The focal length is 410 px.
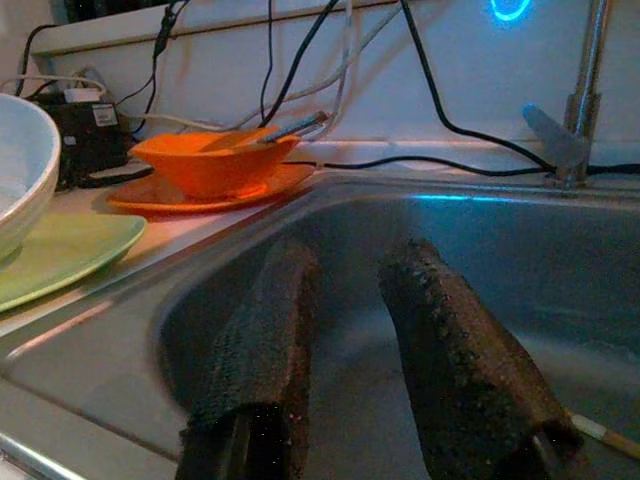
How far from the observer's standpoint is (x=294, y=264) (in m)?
0.085

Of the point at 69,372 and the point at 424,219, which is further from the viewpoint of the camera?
the point at 424,219

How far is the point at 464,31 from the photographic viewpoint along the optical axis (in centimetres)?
43.3

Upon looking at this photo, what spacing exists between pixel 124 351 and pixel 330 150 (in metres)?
0.424

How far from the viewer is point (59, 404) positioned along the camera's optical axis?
0.148m

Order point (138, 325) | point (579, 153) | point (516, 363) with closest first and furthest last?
point (516, 363)
point (138, 325)
point (579, 153)

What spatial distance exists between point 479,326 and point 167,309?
20.0cm

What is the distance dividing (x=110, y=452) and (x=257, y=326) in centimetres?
9.6

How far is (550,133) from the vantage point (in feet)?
1.209

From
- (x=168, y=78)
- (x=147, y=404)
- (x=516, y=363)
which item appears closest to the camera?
(x=516, y=363)

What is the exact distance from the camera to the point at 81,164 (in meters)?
0.626

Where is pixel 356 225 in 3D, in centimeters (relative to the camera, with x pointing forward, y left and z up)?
(42.5, -3.9, 1.0)

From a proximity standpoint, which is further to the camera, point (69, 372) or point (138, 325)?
point (138, 325)

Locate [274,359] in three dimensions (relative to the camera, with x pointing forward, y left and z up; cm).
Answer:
(6.1, 0.7, -1.9)

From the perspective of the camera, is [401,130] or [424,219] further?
[401,130]

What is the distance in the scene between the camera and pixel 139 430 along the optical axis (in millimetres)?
135

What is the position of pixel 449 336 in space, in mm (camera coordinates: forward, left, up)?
(66, -21, -17)

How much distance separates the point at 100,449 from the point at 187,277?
5.53 inches

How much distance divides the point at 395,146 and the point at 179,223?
288 mm

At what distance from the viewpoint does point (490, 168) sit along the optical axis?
18.10 inches

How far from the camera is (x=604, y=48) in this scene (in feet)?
1.264

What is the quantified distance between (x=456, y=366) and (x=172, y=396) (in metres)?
0.140

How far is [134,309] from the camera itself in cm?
22.0
